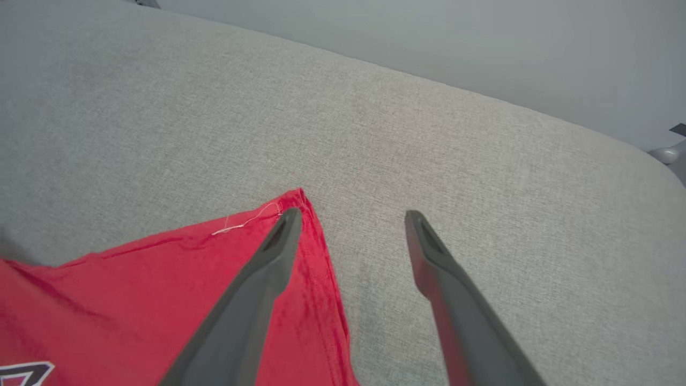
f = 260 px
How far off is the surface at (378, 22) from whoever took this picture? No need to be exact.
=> 451 millimetres
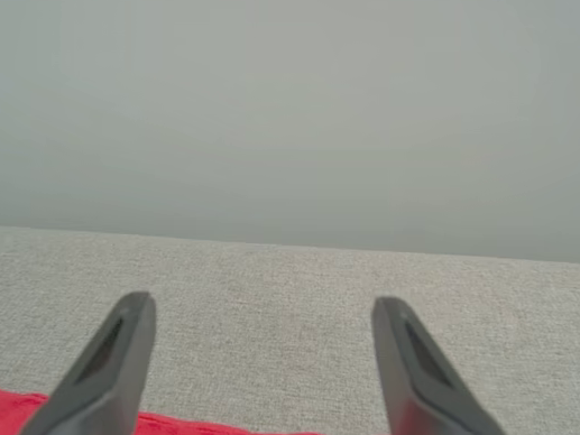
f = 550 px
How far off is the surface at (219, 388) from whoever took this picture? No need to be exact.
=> 293 millimetres
